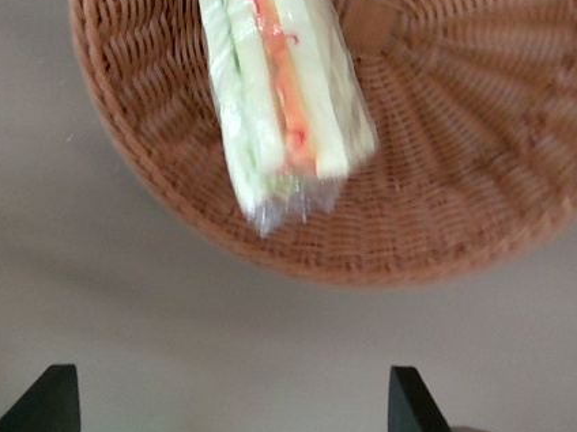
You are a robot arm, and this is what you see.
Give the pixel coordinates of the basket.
(493, 75)
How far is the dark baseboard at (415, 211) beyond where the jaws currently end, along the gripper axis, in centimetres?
Dark baseboard not visible.
